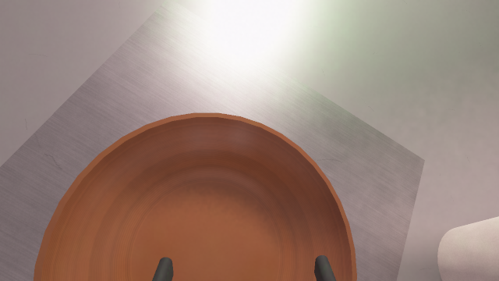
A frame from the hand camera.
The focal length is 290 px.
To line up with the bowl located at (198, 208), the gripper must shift left.
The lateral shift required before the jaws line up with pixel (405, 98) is 15.4 centimetres to the right.
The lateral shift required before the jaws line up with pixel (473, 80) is 24.8 centimetres to the right.
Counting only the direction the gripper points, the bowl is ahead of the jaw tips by 4.6 centimetres.
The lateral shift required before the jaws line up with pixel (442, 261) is 15.0 centimetres to the right.
